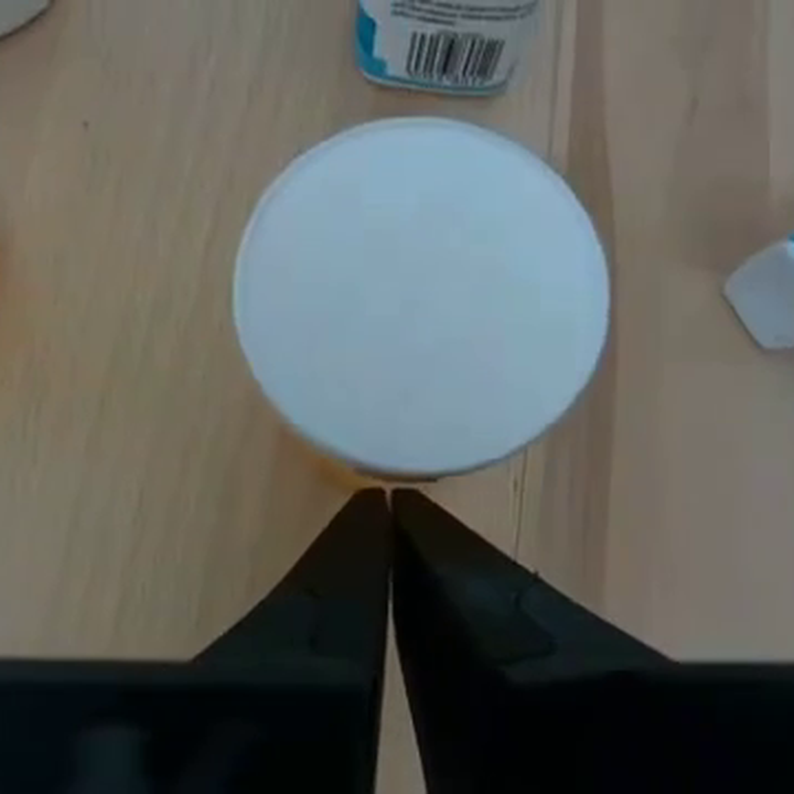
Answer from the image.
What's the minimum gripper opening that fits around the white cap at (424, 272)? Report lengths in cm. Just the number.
4.3

